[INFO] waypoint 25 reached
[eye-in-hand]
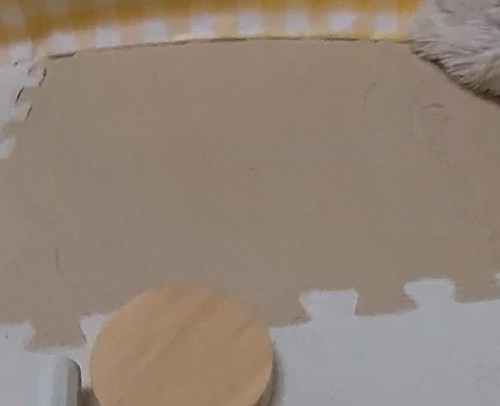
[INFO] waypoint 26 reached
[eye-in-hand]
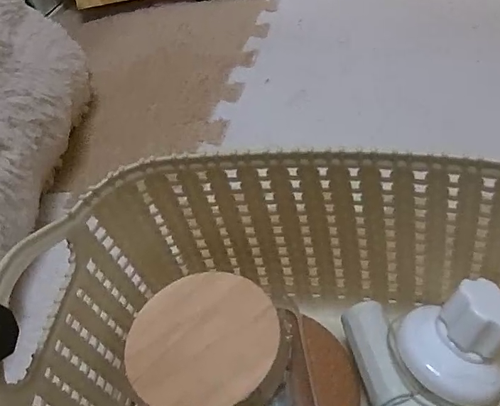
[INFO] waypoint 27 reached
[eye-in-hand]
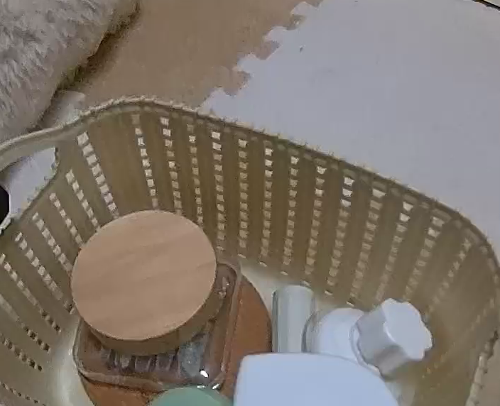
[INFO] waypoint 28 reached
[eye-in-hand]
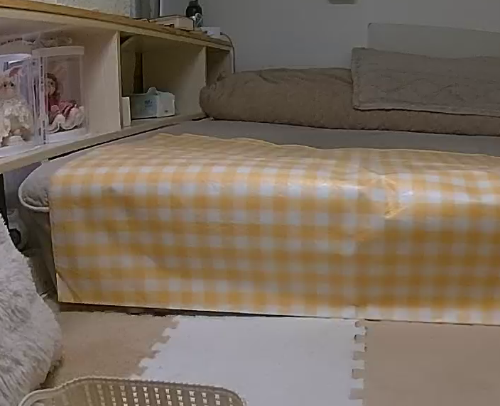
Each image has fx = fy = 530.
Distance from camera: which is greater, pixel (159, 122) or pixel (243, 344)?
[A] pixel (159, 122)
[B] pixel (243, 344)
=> A
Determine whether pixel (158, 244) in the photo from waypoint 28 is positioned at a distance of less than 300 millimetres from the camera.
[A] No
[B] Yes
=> A
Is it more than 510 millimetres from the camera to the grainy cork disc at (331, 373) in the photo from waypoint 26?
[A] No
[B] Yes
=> A
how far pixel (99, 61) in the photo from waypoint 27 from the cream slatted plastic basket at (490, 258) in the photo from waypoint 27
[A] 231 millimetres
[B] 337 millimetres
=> B
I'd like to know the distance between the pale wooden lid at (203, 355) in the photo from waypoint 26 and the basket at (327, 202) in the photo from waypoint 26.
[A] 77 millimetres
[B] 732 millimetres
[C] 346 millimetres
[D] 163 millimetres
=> A
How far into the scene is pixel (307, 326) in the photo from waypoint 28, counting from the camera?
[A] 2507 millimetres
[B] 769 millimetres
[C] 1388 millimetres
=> B
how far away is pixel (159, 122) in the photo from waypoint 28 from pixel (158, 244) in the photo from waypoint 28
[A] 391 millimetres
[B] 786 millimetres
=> B
